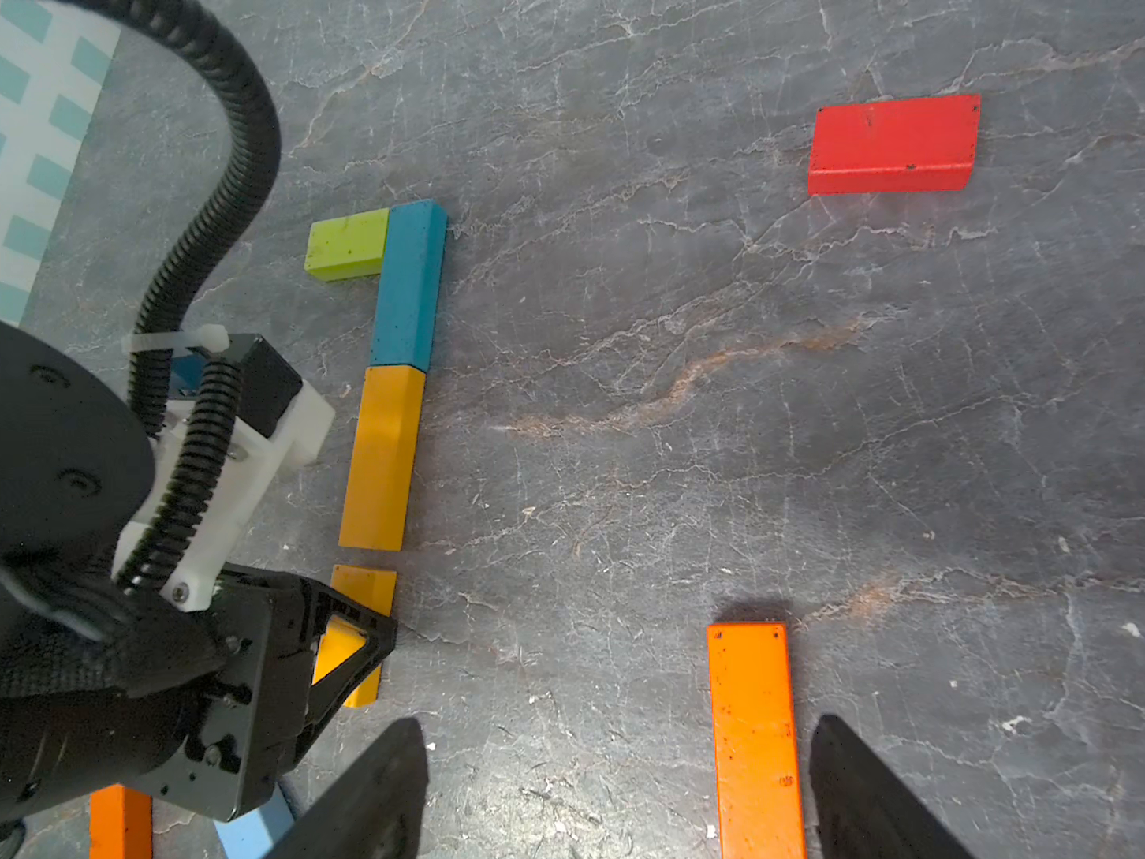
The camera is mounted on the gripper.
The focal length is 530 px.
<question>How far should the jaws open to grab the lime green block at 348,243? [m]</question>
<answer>0.035 m</answer>
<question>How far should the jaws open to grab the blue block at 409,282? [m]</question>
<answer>0.034 m</answer>
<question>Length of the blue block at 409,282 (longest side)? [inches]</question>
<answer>3.5 in</answer>
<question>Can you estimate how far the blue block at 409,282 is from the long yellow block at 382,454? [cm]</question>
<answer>8.9 cm</answer>
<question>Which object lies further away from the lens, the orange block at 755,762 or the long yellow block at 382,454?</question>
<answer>the long yellow block</answer>
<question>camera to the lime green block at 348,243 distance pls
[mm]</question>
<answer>311 mm</answer>
